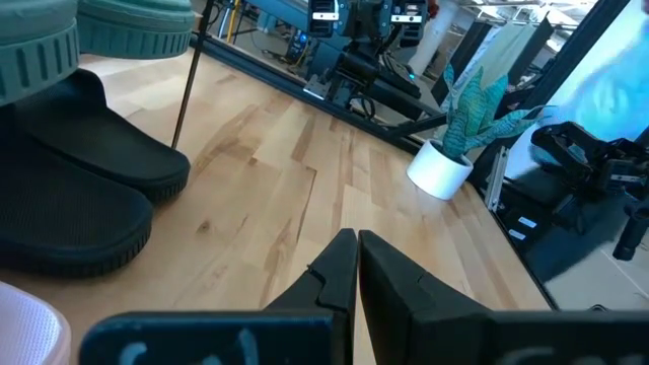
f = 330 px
What's the camera depth reading for point (370,300)? Roughly is fine. 9 cm.
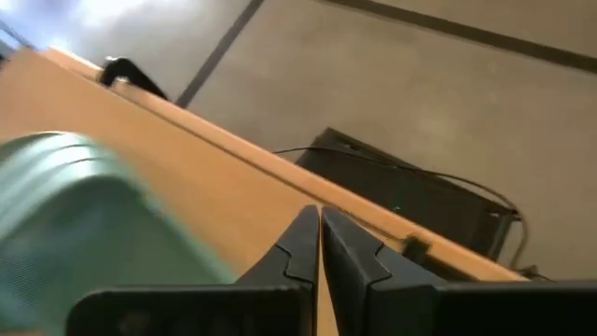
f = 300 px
What's the camera depth reading for point (284,71)? Roughly is fine. 168 cm.
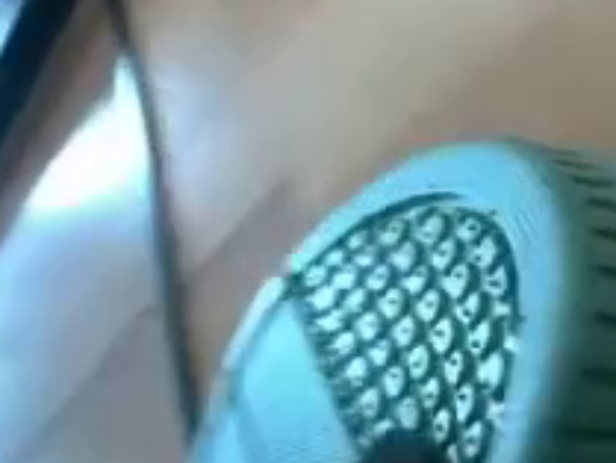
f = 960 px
What's the camera depth reading for point (119,78)? Roughly is fine. 34 cm.
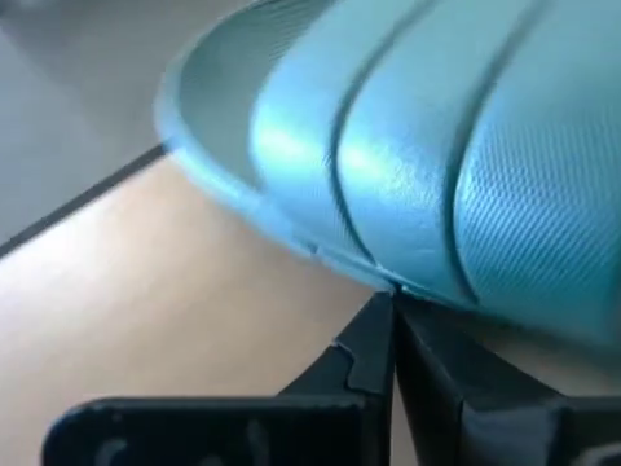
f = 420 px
What's the camera depth reading for point (31,79)? Roughly is fine. 198 cm.
